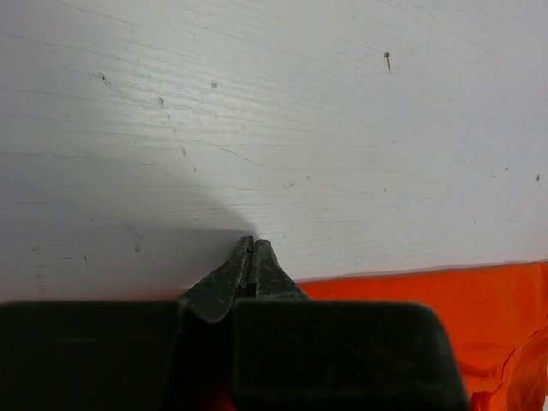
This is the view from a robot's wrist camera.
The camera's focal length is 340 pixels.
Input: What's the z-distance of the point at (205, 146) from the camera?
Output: Roughly 12.9 cm.
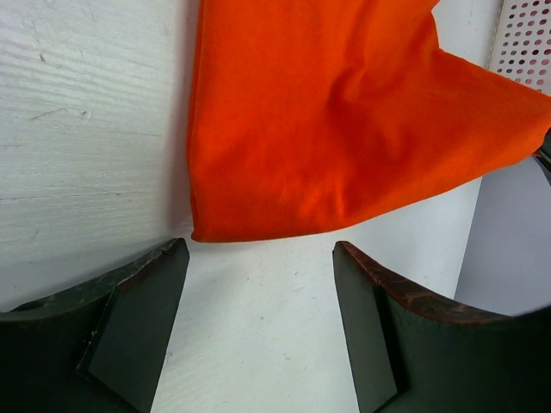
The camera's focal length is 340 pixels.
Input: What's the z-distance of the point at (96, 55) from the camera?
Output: Roughly 11.1 cm.
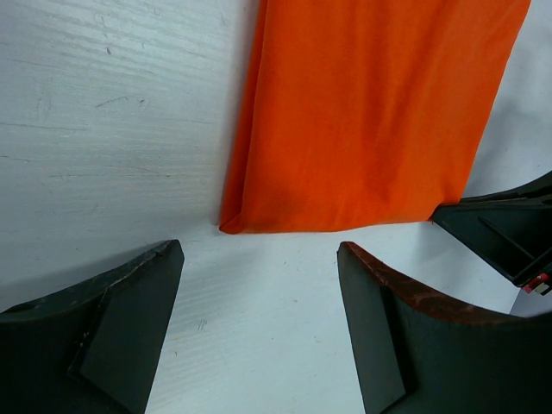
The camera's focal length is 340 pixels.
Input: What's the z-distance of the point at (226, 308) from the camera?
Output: Roughly 18.5 cm.
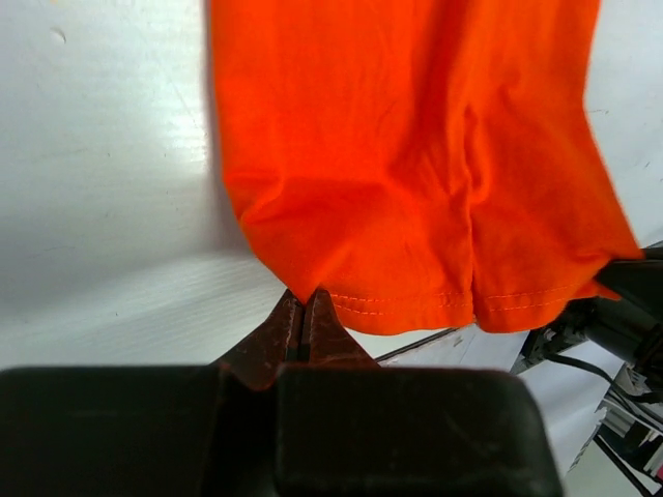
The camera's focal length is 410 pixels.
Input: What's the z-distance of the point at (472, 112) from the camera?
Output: Roughly 20.6 cm.
